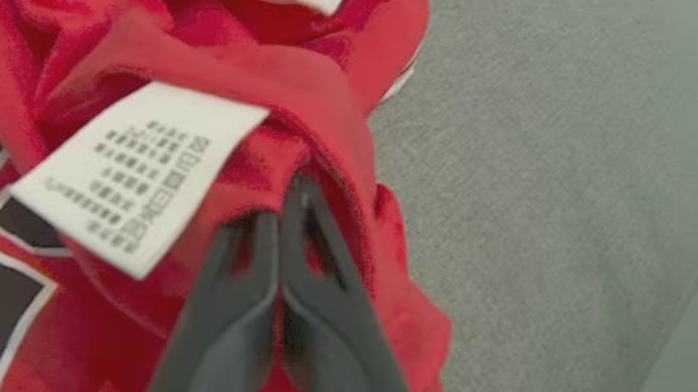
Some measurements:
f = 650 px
What's the distance from my viewpoint to the spot at (592, 213)? [centimeters] Leave out the unit.
33.8

How far off is the spot at (615, 221) from whoever took this picture? [centimeters] Leave out the unit.
35.0

Can you tell how far the spot at (606, 308) is from the camera? [centimeters] Leave out the unit.
32.4

The spot at (656, 38) is how far from the camera? [centimeters] Leave out the unit.
46.2

